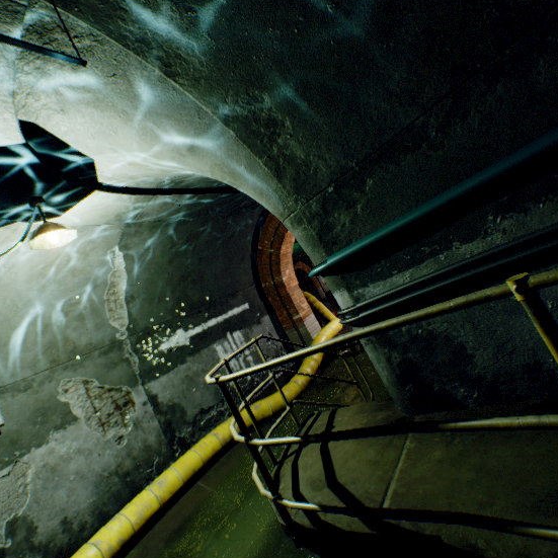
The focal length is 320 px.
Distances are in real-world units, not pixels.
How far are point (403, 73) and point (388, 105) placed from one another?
220mm

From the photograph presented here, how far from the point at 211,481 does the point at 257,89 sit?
612 centimetres

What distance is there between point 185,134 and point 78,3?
3.68 ft

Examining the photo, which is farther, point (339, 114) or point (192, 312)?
point (192, 312)

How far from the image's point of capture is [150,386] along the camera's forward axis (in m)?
6.26

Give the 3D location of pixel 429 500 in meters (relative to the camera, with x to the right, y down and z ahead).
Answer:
(0.95, 1.39, 2.13)

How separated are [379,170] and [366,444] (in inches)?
96.7

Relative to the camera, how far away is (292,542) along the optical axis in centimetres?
390

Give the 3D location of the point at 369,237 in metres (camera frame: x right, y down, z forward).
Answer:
(0.77, -0.36, 2.78)

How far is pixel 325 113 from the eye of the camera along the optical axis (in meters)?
2.56

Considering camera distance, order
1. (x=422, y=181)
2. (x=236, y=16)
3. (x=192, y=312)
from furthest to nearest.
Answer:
(x=192, y=312) > (x=422, y=181) > (x=236, y=16)

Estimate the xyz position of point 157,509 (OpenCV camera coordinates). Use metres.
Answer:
(-1.87, 3.53, 5.11)

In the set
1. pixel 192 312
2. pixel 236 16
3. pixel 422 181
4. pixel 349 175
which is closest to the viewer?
pixel 236 16

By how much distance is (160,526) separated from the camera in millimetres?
5072

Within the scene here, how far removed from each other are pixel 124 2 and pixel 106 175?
2155 mm

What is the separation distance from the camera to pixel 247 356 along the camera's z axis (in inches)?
329

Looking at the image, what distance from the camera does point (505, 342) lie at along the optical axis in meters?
2.53

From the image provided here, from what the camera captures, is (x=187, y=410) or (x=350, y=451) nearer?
(x=350, y=451)

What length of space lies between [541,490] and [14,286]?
227 inches

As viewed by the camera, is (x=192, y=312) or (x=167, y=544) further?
(x=192, y=312)

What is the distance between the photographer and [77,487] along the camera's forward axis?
4.79 m

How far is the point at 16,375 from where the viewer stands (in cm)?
461

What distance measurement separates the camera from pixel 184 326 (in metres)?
7.27
